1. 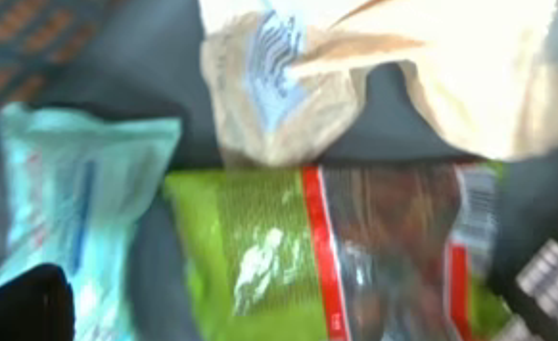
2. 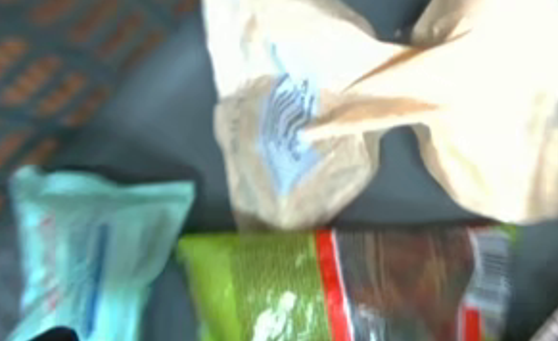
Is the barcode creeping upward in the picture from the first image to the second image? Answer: no
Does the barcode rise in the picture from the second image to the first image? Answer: yes
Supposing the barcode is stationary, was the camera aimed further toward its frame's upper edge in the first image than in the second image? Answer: no
